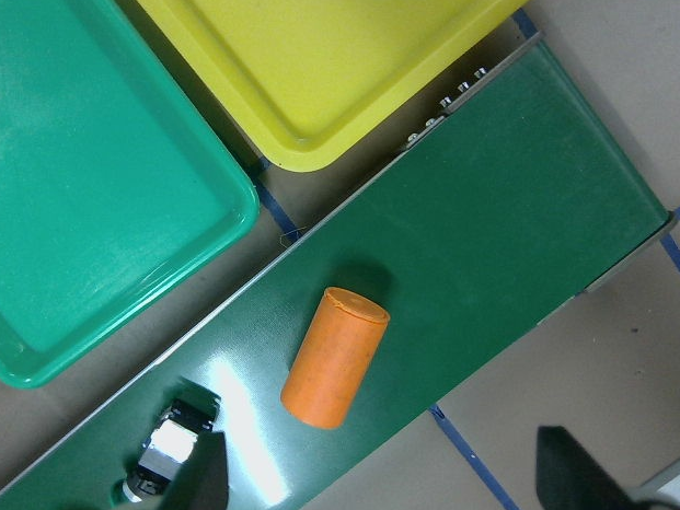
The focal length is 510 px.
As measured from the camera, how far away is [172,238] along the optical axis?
401mm

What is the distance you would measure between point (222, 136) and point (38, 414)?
279 mm

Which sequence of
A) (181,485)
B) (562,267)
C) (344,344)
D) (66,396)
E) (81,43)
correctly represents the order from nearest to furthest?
(181,485) < (344,344) < (562,267) < (81,43) < (66,396)

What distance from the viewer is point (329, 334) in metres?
0.324

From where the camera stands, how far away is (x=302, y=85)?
0.384 m

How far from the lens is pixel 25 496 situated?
1.182 feet

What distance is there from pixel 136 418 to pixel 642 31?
1.539 ft

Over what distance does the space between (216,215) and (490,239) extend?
0.678 ft

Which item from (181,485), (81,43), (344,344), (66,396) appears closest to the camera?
(181,485)

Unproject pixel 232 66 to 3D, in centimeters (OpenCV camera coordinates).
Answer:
(-7.9, -13.8, 37.4)

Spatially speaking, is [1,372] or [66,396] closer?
[1,372]

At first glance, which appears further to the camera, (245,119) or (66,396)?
(66,396)

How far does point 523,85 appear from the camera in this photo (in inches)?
12.74

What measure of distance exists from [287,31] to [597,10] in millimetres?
233

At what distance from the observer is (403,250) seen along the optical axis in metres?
0.340

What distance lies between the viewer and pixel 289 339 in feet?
1.147

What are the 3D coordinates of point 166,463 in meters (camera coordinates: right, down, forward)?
(-0.121, 0.147, 0.357)

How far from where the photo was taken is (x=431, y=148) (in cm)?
32.9

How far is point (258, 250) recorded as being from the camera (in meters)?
0.407

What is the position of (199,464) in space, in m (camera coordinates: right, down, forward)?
(-0.034, 0.051, 0.124)

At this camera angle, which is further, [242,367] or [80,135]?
[80,135]

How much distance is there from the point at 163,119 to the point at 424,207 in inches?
8.16

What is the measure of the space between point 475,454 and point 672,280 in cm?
22.0
